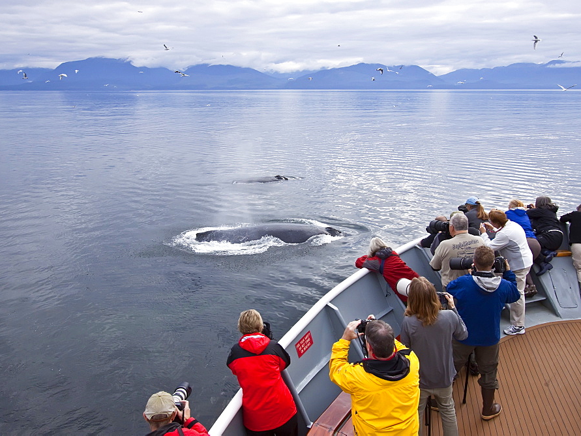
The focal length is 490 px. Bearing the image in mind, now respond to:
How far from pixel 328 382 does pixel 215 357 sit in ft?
18.2

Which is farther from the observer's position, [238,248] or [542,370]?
[238,248]

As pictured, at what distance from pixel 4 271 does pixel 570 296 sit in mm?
17810

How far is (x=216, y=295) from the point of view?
51.1 ft

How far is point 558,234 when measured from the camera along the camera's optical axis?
10.3 metres

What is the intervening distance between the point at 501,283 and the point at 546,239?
4.78 m

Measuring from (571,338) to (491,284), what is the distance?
156 inches

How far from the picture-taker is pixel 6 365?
12.1 metres

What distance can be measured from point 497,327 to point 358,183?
26566mm

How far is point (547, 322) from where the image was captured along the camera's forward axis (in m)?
9.47

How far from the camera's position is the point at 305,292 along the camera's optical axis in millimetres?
15793

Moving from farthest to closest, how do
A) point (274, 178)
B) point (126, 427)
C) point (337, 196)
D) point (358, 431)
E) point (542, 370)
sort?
point (274, 178), point (337, 196), point (126, 427), point (542, 370), point (358, 431)

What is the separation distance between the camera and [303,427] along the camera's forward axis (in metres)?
6.70

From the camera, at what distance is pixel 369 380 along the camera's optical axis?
15.2 feet

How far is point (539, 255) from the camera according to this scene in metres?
10.4

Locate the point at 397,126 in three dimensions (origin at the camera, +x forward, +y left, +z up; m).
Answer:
(73.24, -15.93, 13.57)

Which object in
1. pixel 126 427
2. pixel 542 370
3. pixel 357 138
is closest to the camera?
pixel 542 370

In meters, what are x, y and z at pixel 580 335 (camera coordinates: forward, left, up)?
(8.97, -5.26, -2.14)

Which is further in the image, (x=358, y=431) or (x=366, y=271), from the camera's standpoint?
(x=366, y=271)

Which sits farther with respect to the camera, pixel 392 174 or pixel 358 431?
pixel 392 174

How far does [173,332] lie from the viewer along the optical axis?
44.3ft

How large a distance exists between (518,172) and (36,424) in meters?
33.4

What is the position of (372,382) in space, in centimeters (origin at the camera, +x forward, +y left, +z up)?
(462, -77, -155)
